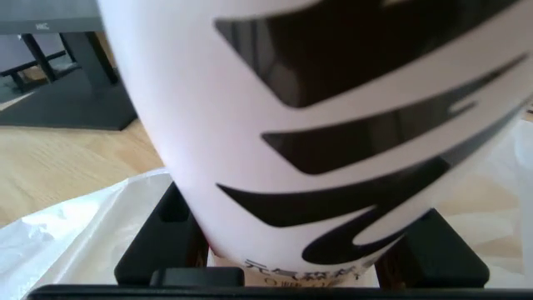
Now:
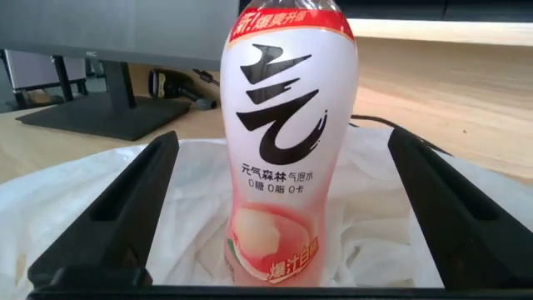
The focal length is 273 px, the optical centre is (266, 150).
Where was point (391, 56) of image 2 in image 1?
out of view
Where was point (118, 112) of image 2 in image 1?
[99, 94]
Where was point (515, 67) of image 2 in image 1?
out of view
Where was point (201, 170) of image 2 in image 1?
hidden
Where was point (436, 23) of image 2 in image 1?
out of view
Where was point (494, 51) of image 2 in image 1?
out of view
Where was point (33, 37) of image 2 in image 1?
out of view
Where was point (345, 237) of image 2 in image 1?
hidden
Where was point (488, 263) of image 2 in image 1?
on the gripper
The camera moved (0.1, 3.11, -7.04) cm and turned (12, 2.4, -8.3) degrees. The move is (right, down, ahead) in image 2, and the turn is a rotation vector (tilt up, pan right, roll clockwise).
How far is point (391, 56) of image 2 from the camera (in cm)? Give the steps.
In image 1: out of view, so can't triangulate
Depth by eye ≈ 37.5 cm
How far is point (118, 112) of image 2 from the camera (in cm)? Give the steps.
In image 1: (99, 94)
Lens distortion: small
With the camera's turn undone = (99, 94) rotated by (-12, -2.4, 8.3) degrees = (94, 127)
Disparity in x = 94 − 118 = -24 px
Pixels from centre = 94 − 266 = -172 px
Depth = (focal length × move right − pixels from centre × move ahead) ÷ disparity = (273 × 0.1 − (-172) × (-7.04)) ÷ (-24) = (27.3 − 1210.88) ÷ (-24) = -1183.58 ÷ (-24) = 49.3 cm
